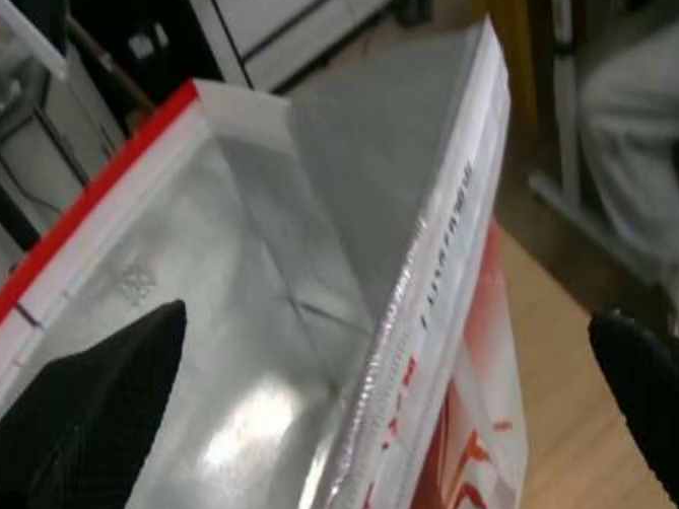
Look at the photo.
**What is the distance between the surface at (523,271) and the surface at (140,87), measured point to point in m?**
2.33 m

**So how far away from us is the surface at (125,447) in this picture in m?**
0.09 m

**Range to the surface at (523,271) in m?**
0.50 m

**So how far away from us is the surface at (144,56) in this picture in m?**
2.39 m

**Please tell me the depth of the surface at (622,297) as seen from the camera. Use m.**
1.25 m

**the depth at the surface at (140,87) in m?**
2.43 m

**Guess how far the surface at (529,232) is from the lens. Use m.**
1.51 m

